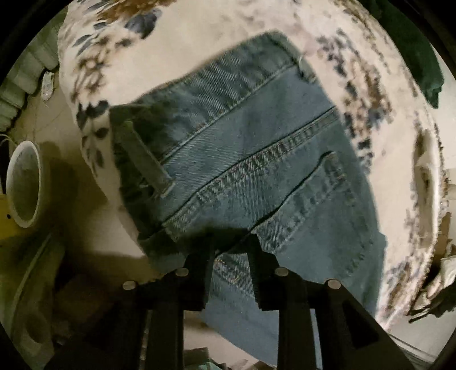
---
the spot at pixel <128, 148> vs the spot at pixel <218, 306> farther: the spot at pixel <218, 306>
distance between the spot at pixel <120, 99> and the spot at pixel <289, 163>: 6.1 inches
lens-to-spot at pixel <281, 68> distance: 3.9 inches
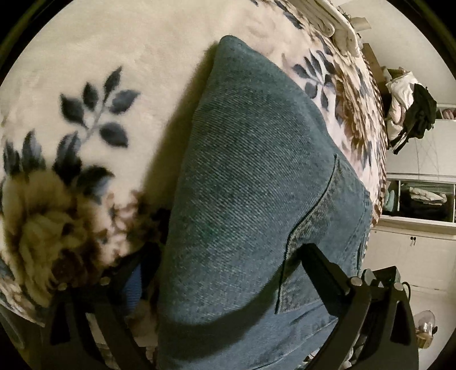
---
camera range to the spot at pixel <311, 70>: 5.2 inches
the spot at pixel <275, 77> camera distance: 3.4 inches
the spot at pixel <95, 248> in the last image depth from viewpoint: 3.1 inches
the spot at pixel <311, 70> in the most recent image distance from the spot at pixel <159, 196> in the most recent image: 7.1 inches
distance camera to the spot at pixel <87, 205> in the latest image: 2.9 inches
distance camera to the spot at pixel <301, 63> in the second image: 4.8 inches
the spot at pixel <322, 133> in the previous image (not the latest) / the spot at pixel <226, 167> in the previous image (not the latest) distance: 3.3 inches
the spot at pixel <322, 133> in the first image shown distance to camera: 4.8 inches
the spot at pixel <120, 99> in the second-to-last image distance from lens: 4.7 inches
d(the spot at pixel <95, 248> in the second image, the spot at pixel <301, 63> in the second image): 8.8 inches
